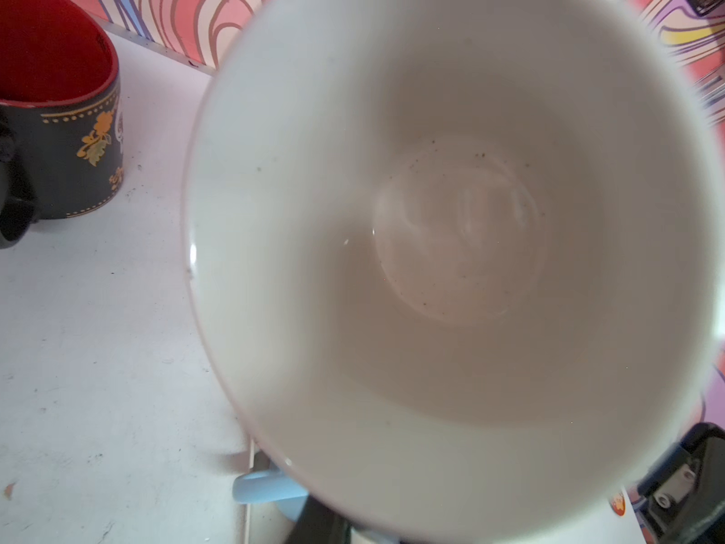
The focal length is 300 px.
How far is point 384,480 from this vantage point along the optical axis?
2.53 inches

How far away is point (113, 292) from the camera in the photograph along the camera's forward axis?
0.254m

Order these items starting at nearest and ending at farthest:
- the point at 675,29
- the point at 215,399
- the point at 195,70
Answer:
the point at 215,399, the point at 195,70, the point at 675,29

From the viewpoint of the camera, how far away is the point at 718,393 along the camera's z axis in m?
0.497

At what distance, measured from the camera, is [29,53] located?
0.750 feet

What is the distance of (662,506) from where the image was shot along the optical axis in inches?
6.46

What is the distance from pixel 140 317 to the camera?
257 mm

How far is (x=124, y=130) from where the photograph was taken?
0.310 meters

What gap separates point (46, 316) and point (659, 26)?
83.7 cm

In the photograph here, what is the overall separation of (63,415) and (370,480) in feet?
0.841

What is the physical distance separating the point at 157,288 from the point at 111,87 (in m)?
0.144

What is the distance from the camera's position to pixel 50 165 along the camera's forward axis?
20.8 cm

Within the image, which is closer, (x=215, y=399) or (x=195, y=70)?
(x=215, y=399)

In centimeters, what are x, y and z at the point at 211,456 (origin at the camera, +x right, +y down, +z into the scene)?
(-11.9, 13.6, 24.6)

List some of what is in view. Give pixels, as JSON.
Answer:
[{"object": "lavender mug", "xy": [453, 259]}]

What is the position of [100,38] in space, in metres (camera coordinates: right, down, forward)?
(-0.179, -0.150, 0.213)

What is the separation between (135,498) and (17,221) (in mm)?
194

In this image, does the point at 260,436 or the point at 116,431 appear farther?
the point at 116,431
